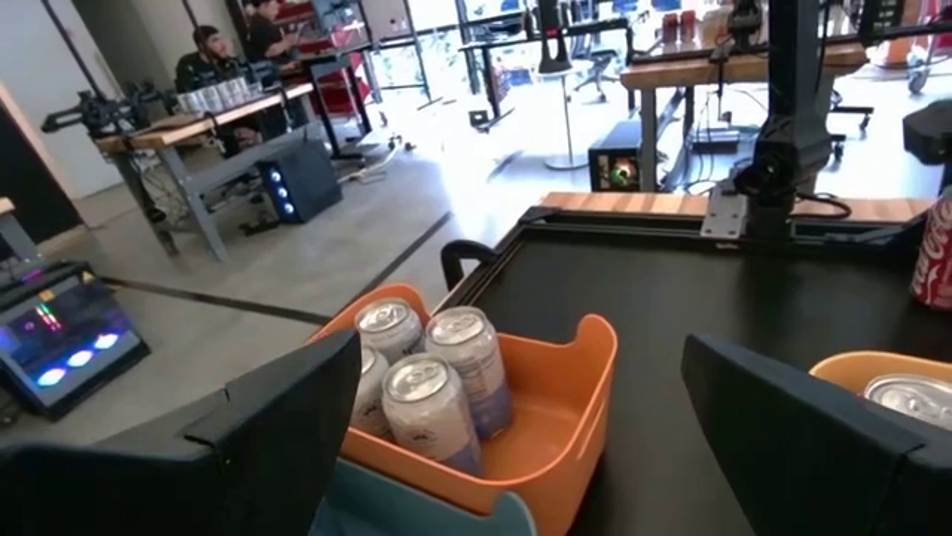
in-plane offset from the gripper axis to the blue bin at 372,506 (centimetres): left by 10.5, then down by 27.6
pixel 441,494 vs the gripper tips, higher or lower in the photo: lower
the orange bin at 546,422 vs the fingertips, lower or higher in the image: lower
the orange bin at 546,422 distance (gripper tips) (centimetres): 40.5
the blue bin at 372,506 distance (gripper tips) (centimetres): 37.1
